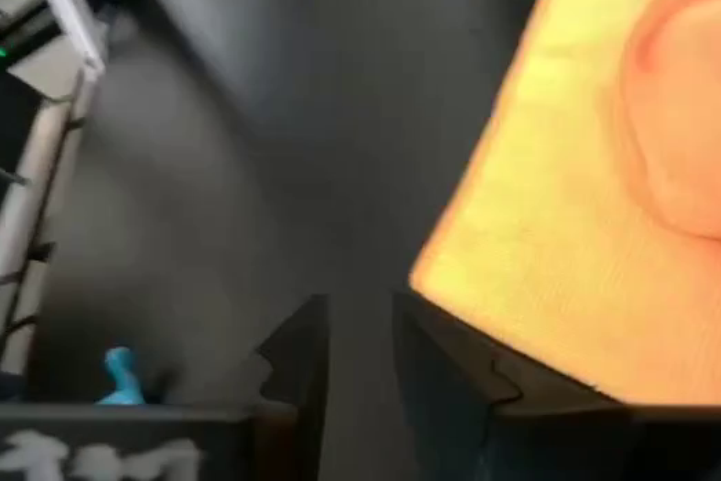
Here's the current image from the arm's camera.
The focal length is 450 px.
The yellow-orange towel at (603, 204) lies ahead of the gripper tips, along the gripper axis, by six centimetres.
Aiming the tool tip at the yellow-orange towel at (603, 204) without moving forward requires nine centimetres to the right and one centimetre up.
